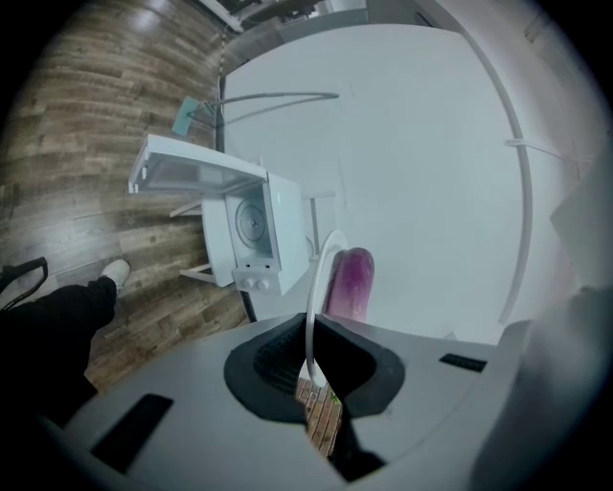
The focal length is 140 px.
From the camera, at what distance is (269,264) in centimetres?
53.0

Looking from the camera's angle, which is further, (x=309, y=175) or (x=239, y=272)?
(x=309, y=175)

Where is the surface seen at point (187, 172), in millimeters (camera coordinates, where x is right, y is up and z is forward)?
(-286, 172, 262)

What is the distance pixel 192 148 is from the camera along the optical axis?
20.7 cm

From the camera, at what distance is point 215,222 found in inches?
20.35

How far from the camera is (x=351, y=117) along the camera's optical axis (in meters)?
0.60

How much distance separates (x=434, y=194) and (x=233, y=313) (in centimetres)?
154.4

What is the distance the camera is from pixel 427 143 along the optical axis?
1.674 ft

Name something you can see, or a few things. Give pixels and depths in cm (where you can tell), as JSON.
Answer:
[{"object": "open microwave", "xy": [250, 230], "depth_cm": 65.3}, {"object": "eggplant", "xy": [351, 283]}]

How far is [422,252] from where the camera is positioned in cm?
64.1

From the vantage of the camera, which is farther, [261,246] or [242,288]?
[261,246]

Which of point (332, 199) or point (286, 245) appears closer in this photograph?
point (286, 245)

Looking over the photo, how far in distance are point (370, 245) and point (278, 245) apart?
0.49m

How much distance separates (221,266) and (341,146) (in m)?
0.81

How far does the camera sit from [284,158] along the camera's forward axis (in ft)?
2.50

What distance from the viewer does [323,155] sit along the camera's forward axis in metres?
0.70

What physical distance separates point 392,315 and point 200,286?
123.5cm

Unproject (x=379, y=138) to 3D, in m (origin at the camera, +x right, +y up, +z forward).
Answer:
(0.361, 0.533, 0.587)
